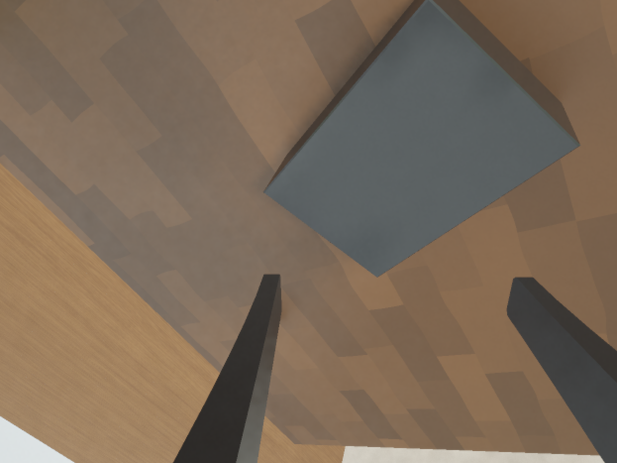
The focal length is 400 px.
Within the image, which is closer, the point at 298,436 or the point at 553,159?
the point at 553,159

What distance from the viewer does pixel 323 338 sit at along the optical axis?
0.375 m

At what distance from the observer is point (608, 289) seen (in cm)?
25.4

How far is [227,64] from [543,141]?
166mm

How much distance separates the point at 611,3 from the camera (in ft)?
0.541

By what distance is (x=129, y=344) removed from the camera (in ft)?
6.325

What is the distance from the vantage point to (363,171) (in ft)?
0.645

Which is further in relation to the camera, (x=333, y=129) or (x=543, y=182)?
(x=543, y=182)

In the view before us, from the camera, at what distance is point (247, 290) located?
361 millimetres

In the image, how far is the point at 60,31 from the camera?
244 millimetres

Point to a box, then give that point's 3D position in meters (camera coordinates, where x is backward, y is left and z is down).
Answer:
(421,137), at (-0.178, -0.050, -0.041)

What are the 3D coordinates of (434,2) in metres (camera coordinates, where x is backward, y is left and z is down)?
(-0.145, -0.045, -0.082)

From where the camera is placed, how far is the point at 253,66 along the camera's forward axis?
22.5cm

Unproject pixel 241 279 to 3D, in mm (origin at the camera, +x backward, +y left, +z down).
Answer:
(-352, 59, 41)

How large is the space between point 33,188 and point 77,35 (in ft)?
0.555

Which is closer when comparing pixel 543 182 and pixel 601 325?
pixel 543 182

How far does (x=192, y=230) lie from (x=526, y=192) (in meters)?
0.240

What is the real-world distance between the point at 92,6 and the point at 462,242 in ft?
0.860
